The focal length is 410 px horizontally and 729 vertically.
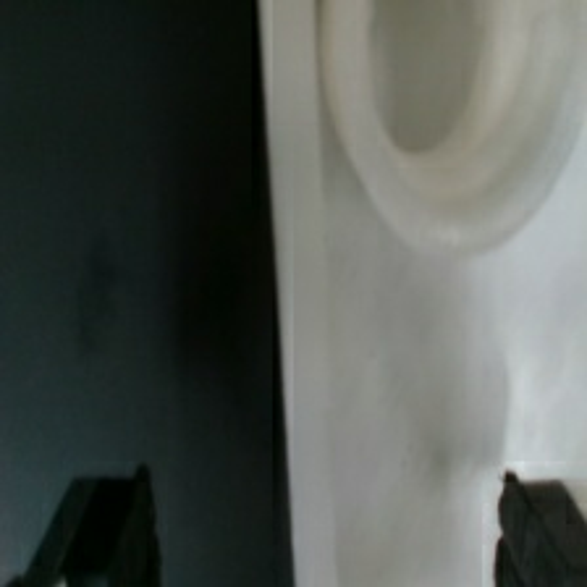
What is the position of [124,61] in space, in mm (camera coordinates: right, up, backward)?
(-33, 24, -78)

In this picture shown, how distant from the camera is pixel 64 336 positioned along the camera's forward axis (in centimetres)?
8.8

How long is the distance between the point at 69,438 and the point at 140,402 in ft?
0.055

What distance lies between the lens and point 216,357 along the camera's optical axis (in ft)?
0.295

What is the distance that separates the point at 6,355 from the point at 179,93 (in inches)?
1.96

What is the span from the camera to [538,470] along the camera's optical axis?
0.096 metres

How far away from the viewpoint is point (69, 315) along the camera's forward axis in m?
0.087

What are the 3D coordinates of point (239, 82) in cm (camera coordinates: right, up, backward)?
(-1.1, 2.2, -8.0)

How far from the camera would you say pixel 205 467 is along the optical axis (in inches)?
3.72

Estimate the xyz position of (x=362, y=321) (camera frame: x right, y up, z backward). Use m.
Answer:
(0.014, -0.004, -0.088)

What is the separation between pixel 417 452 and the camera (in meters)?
0.094

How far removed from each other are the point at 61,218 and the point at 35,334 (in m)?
0.016

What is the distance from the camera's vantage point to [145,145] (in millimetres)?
81

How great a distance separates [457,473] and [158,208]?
0.074 metres

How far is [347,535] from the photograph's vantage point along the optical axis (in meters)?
0.098

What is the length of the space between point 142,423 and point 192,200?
3.1 centimetres

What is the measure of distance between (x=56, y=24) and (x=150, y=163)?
2.1cm

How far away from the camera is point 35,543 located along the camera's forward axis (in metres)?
0.097
